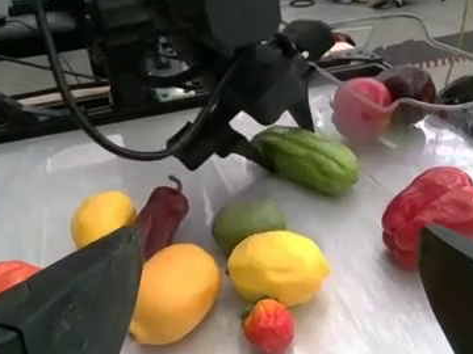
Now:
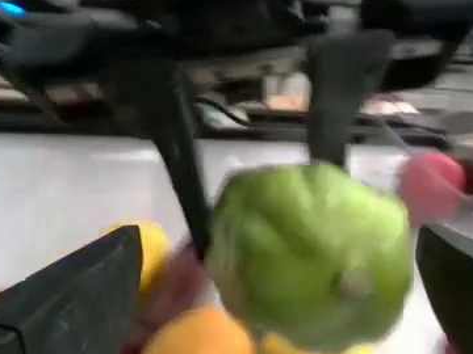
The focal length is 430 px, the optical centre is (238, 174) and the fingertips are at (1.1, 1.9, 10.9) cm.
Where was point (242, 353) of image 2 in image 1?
[212, 272]
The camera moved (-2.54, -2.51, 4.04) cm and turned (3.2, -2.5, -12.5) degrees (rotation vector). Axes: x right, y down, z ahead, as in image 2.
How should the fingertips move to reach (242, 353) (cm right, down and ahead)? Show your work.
Same point in image 1: (212, 272)
Lens distortion: small
Without the rotation = (212, 272) rotated by (-3.2, 2.5, 12.5) degrees = (207, 291)
Shift in y = 291 − 353 = -62 px
Pixels from centre = 291 − 174 = 117 px
Depth = (focal length × move down − pixels from centre × move ahead) ÷ shift = (430 × (-2.51) − 117 × 4.04) ÷ (-62) = (-1079.3 − 472.68) ÷ (-62) = -1551.98 ÷ (-62) = 25.0 cm
Right of the camera = (x − centre x) × depth ÷ focal length = (242 − 238) × 25.0 ÷ 430 = 0.2 cm
Down from the camera = (y − centre y) × depth ÷ focal length = (353 − 174) × 25.0 ÷ 430 = 10.4 cm
From the fingertips = (right, down, depth) − fingertips = (0.2, 10.4, 25.0) − (1.1, 1.9, 10.9) = (-0.9, 8.5, 14.1) cm
Between the fingers? no
